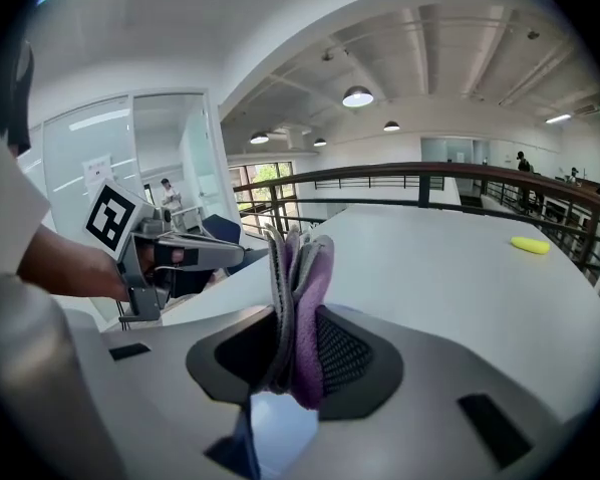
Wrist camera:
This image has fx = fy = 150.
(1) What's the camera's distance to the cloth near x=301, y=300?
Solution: about 10.1 centimeters
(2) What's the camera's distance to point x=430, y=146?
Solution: about 401.3 centimeters
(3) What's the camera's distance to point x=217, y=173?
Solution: about 173.9 centimeters
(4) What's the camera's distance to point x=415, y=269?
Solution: about 28.5 centimeters
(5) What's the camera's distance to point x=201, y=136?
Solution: about 155.3 centimeters
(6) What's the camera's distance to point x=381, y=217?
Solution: about 60.7 centimeters
